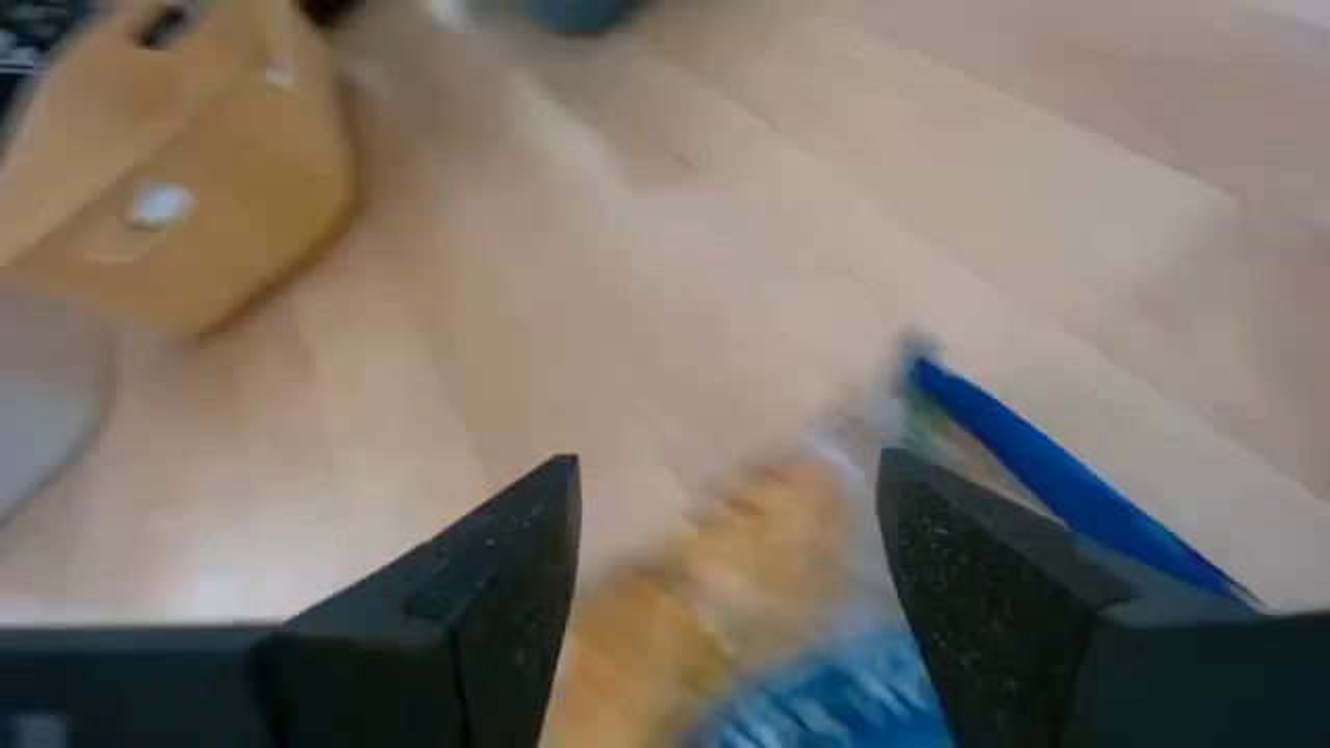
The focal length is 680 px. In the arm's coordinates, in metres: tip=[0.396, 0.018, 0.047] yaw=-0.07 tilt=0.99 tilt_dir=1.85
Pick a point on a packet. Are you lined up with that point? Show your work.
Packet: at (834, 582)
Going straight down, the gripper lands at: (820, 569)
Gap right in the picture ≈ 0.002 m
Gap up in the picture ≈ -0.003 m
Picture right, in the arm's axes = (cos(yaw), sin(yaw)) = (cos(-0.07), sin(-0.07)) = (0.998, -0.070)
Picture up, in the arm's axes = (-sin(yaw), cos(yaw)) = (0.070, 0.998)
Move = gap right × picture right + gap up × picture up = 0.002 × (0.998, -0.070) + (-0.003) × (0.070, 0.998) = (0.002, -0.003) m
New position = tip + move = (0.396, 0.018) + (0.002, -0.003) = (0.398, 0.015) m
Distance to move = √(0.002² + (-0.003)²) = 0.004 m
Lined up (within 0.02 m)? 0.004 < 0.02, so yes
